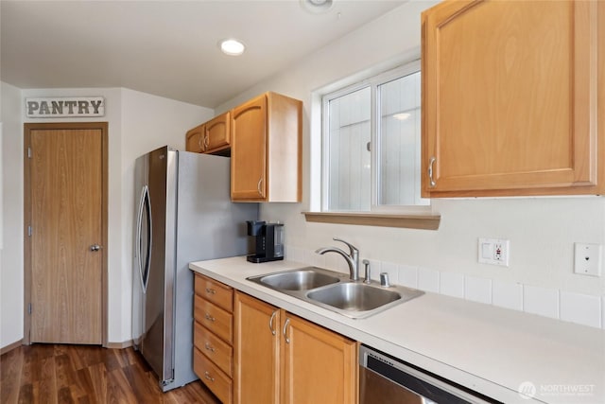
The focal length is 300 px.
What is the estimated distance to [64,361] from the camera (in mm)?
2428

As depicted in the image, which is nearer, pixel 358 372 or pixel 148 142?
pixel 358 372

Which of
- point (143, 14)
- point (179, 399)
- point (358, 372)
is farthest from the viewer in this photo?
point (179, 399)

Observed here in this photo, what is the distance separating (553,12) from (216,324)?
2052 millimetres

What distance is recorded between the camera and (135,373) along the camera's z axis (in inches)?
89.4

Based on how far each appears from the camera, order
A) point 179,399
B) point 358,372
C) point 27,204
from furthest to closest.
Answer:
point 27,204
point 179,399
point 358,372

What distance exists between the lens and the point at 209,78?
8.16 ft

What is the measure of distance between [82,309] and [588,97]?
3579 mm

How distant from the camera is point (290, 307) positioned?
4.24ft

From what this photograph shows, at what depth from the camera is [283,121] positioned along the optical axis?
6.62 feet

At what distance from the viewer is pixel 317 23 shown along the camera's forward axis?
5.68 feet

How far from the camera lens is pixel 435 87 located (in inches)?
43.3

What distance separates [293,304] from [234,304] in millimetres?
542

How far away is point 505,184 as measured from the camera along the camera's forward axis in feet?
3.04

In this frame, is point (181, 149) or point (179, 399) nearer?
point (179, 399)

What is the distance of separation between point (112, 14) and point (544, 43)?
1983mm

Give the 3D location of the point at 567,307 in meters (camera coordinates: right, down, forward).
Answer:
(0.95, 0.38, 1.07)

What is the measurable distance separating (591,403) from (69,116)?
3677 millimetres

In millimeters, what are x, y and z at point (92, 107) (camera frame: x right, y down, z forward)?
(-1914, -860, 2715)

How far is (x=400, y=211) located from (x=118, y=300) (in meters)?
2.58

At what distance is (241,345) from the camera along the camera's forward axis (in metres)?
1.63

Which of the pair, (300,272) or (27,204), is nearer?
(300,272)

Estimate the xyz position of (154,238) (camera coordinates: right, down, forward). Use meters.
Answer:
(-1.08, 0.27, 2.17)
